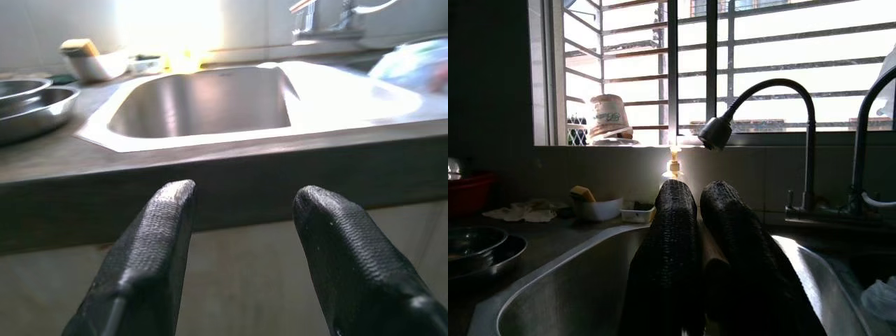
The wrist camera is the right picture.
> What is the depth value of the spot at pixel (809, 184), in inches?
20.8 in.
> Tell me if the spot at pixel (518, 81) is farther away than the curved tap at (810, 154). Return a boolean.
True
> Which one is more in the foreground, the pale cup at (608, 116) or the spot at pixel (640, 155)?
The spot at pixel (640, 155).
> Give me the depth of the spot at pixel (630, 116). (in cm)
119.4 cm.
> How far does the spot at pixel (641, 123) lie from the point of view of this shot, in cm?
118.4 cm.
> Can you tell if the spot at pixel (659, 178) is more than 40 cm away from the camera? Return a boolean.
True
